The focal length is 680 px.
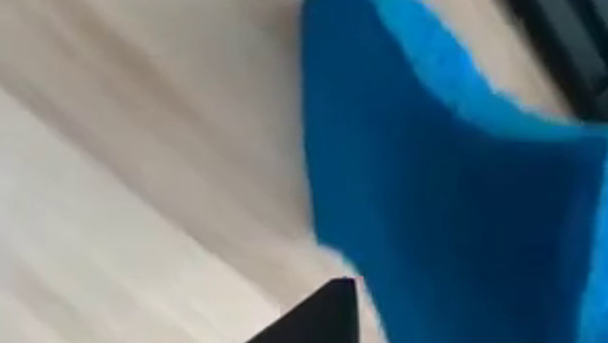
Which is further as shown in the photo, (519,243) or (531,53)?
(531,53)

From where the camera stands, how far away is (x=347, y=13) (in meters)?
0.130

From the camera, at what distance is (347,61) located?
0.430 ft

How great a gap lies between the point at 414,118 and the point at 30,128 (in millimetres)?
85

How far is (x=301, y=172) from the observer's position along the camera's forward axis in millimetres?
170

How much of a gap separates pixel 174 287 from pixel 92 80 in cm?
5.3

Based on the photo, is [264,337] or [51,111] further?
[51,111]

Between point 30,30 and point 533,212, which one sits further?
point 30,30

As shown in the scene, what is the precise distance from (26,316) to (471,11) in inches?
5.05

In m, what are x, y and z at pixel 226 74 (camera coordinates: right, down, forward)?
(-0.016, -0.022, 0.157)

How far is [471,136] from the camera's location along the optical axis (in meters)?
0.091

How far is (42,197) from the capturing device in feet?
0.512

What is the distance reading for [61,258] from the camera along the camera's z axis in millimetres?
162

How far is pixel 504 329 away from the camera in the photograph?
0.290ft

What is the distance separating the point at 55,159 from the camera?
15.4cm

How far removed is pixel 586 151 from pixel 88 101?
11.1 centimetres

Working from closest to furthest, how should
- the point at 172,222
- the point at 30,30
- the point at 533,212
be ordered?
the point at 533,212
the point at 30,30
the point at 172,222

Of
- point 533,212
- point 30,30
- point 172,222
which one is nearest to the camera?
point 533,212

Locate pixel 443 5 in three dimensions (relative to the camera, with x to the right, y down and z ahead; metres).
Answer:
(0.035, -0.041, 0.166)

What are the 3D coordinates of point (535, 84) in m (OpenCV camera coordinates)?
(0.065, -0.024, 0.182)

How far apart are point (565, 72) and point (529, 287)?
119 mm

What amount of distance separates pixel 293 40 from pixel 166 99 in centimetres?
3.1

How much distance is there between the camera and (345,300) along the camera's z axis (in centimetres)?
9.2
